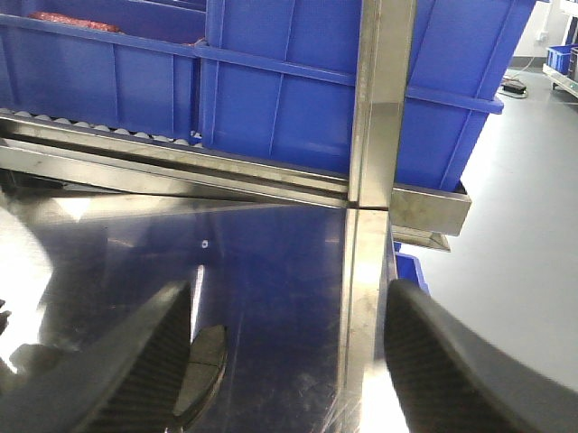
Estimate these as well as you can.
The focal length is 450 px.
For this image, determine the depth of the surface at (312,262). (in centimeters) 56.1 cm
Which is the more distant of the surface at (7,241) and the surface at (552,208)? the surface at (552,208)
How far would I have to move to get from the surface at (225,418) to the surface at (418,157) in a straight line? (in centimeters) 51.9 cm
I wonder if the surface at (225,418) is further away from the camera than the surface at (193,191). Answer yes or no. no
